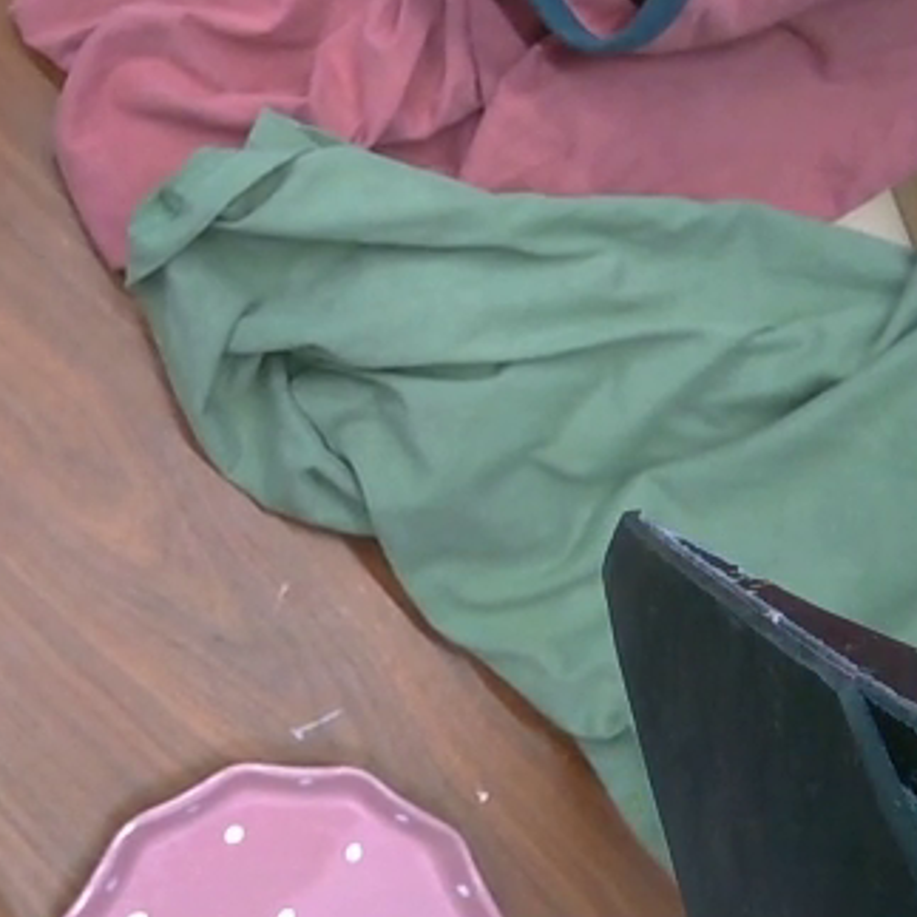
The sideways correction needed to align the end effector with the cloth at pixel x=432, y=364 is 57 millimetres to the right.
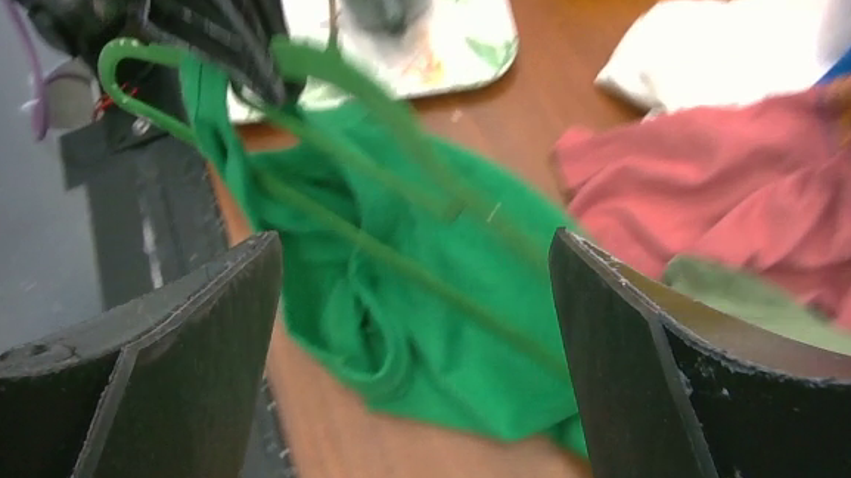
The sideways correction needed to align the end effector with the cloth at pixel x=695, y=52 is 225 millimetres to the right.
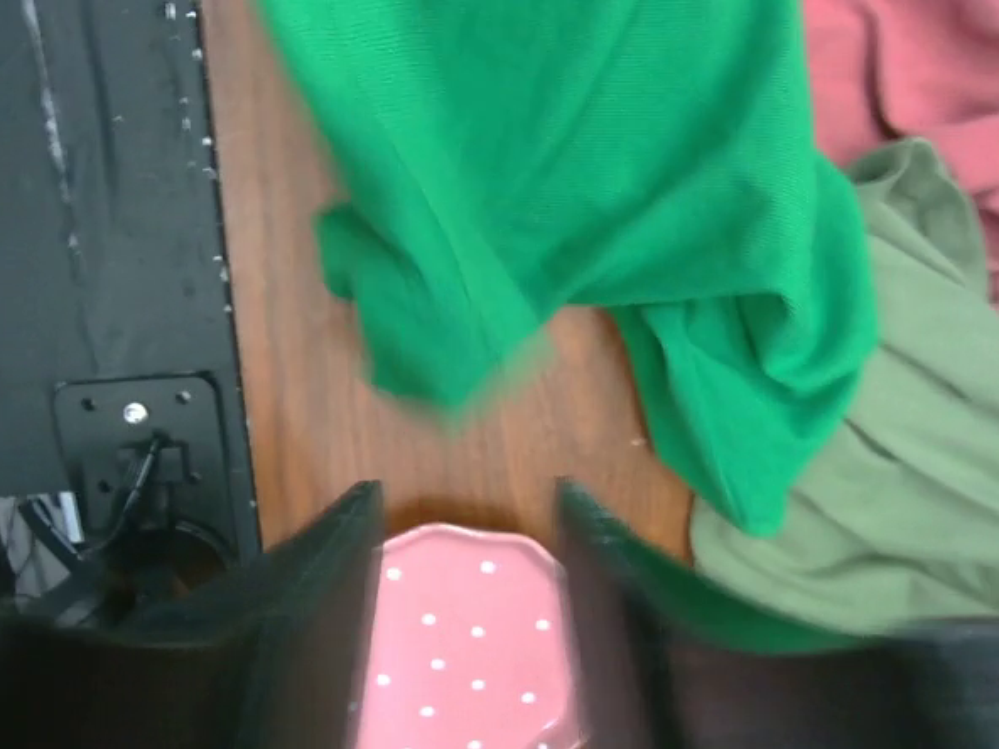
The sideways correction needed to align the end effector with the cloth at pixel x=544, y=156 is 33 millimetres to the right.
